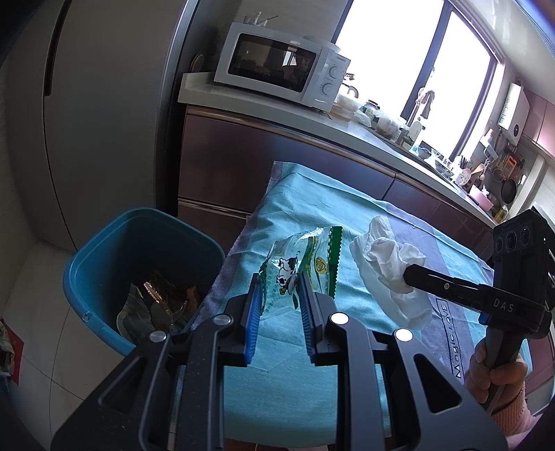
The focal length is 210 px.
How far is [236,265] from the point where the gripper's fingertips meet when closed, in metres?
0.10

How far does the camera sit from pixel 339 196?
398 millimetres

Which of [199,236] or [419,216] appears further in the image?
[419,216]

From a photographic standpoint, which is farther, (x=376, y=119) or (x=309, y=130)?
(x=376, y=119)

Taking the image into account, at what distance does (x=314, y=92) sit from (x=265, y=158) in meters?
0.31

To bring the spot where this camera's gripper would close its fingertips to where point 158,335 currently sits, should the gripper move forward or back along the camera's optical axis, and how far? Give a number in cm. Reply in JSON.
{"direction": "back", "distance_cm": 6.5}

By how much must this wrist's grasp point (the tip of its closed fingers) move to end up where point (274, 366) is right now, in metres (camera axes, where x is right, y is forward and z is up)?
(-0.004, 0.012, -0.077)

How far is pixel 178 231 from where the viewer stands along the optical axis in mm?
291

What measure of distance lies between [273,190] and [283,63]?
542mm

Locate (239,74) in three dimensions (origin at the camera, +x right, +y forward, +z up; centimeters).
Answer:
(-13.7, 59.1, 51.8)

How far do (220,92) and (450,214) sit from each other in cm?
110.5

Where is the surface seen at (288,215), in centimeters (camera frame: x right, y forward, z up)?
(1.3, 29.5, 1.3)

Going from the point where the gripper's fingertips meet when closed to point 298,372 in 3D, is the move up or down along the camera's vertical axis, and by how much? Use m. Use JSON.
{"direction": "down", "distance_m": 0.085}

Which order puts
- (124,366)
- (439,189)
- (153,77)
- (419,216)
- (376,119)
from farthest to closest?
1. (376,119)
2. (419,216)
3. (439,189)
4. (153,77)
5. (124,366)

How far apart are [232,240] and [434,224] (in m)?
0.94

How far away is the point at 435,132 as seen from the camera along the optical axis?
1.20 meters

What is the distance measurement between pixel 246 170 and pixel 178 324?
47.4 centimetres

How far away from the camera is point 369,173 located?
65.5 centimetres

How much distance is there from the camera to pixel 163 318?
0.26 metres

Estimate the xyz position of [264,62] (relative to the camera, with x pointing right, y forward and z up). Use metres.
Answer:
(-0.051, 0.568, 0.550)

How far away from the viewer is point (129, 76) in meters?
0.32

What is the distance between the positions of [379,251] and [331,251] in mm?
53

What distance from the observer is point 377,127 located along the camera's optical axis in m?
1.03

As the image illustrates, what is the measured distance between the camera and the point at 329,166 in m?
0.63

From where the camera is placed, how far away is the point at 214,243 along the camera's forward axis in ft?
0.92

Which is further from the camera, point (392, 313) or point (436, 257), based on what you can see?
point (436, 257)

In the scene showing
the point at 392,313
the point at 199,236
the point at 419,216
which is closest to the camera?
the point at 392,313
